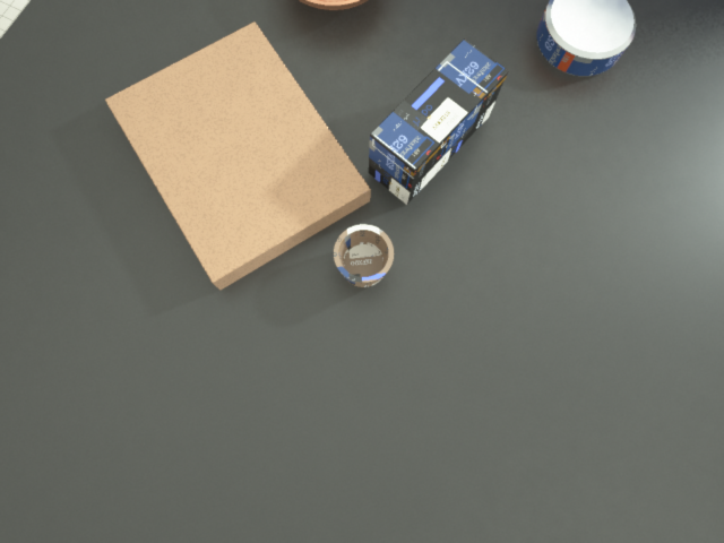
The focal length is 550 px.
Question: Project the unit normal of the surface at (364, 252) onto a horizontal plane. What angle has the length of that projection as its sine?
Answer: Around 0 deg

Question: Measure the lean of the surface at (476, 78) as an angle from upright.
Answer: Around 90 deg

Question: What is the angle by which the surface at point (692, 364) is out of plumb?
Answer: Around 90 deg

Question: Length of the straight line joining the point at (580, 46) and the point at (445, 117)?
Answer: Around 0.169 m

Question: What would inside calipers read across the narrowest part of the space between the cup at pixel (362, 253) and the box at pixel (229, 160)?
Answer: Around 0.023 m

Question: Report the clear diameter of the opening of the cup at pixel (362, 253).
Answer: Around 0.041 m

